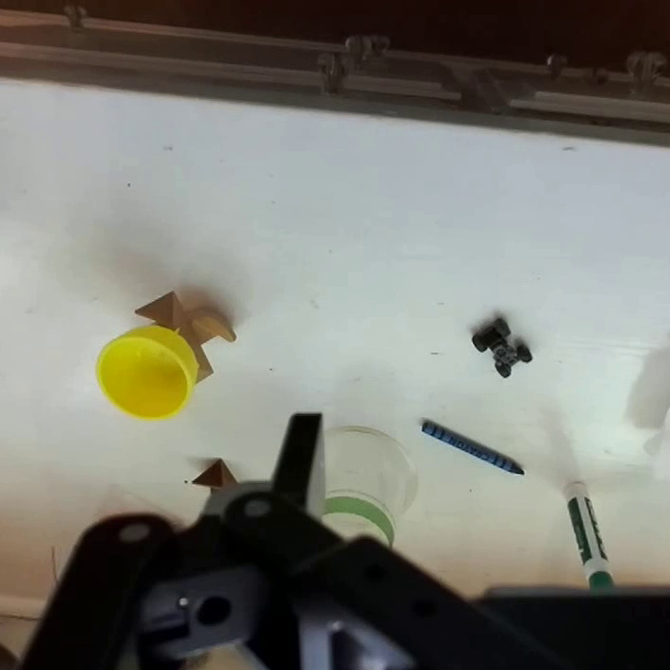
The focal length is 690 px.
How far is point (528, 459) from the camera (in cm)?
51.8
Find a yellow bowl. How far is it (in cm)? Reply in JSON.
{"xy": [145, 361], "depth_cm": 44.6}
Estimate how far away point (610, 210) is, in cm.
43.5
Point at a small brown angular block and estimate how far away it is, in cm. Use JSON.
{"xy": [216, 470], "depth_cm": 53.6}
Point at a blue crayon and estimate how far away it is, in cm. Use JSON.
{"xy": [430, 427], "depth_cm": 50.9}
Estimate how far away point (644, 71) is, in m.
0.56
